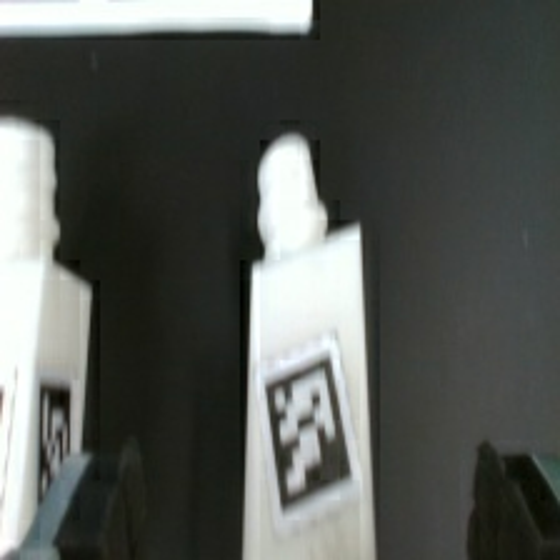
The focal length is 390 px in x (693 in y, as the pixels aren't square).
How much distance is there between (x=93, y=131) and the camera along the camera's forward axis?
17.2 centimetres

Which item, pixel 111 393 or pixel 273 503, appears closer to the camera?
pixel 273 503

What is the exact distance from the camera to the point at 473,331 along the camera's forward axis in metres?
0.156

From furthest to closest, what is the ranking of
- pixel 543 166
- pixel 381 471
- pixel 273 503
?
1. pixel 543 166
2. pixel 381 471
3. pixel 273 503

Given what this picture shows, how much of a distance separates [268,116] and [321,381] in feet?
0.287

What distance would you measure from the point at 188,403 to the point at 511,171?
148mm

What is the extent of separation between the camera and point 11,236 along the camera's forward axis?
0.127 meters

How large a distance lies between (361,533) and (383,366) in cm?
5.5

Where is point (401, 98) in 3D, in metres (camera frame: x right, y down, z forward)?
(0.054, -0.046, 0.181)

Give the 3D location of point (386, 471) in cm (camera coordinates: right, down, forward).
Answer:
(3.7, 4.0, 14.2)

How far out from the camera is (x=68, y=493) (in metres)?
0.072

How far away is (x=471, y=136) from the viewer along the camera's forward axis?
0.584 feet

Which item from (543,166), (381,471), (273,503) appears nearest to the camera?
(273,503)

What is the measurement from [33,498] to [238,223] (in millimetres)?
88

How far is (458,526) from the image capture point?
0.139m

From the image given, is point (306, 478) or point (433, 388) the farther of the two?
point (433, 388)

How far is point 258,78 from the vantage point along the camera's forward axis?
7.14 inches

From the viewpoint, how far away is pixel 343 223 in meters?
0.166

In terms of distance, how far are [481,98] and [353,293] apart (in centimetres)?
10.6

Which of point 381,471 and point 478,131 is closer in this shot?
point 381,471

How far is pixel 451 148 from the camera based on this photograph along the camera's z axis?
0.176 m

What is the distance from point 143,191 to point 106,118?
28 mm

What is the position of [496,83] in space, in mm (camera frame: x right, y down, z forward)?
(99, -50, 185)
